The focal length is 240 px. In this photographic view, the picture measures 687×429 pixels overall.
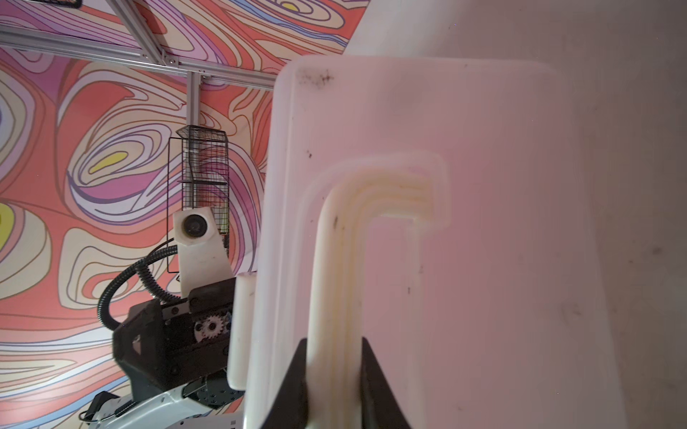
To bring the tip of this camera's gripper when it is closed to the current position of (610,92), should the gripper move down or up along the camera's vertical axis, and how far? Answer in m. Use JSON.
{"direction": "up", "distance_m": 0.106}

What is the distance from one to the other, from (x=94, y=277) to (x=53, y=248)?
117mm

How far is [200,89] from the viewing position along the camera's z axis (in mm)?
710

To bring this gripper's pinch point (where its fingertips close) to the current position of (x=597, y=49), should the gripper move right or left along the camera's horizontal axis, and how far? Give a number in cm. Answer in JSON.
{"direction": "right", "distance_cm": 14.0}

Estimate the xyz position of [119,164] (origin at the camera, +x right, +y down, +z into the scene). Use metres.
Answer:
(-0.573, -0.127, 0.655)

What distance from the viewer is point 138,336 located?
6.24 inches

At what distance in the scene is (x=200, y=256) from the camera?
0.234 metres

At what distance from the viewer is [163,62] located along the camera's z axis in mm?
648

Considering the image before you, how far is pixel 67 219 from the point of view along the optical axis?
0.626m

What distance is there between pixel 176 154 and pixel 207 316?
62.7cm

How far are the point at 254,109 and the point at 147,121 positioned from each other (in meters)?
0.292

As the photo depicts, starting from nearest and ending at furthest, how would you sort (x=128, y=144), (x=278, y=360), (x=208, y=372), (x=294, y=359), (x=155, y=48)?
(x=294, y=359), (x=278, y=360), (x=208, y=372), (x=155, y=48), (x=128, y=144)

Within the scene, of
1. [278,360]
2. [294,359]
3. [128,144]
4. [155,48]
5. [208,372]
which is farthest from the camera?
[128,144]

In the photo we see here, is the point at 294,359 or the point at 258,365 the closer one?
the point at 294,359

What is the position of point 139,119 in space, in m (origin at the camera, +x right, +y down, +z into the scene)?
(-0.525, -0.246, 0.666)

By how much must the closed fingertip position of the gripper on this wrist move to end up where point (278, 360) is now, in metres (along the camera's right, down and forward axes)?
(-0.024, 0.017, 0.024)

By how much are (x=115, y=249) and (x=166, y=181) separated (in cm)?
21.7

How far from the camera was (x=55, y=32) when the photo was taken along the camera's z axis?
1.905 ft

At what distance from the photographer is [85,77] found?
2.069 ft

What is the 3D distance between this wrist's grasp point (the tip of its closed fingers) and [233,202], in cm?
71.7

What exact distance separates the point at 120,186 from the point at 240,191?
0.307m

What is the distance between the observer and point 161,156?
0.681 m

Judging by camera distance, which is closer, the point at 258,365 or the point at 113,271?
the point at 258,365

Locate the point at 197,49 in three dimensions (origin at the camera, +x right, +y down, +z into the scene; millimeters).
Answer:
(-349, -409, 635)

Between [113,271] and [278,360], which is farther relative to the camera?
[113,271]

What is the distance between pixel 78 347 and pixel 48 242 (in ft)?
0.887

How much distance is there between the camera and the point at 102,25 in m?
0.554
